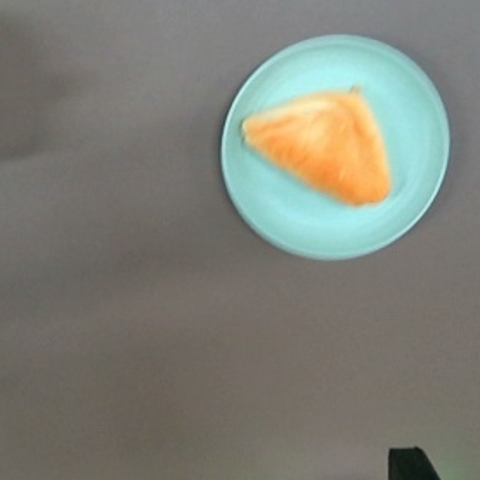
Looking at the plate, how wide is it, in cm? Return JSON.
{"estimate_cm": 20.0}
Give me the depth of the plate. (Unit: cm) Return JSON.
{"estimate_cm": 62.2}
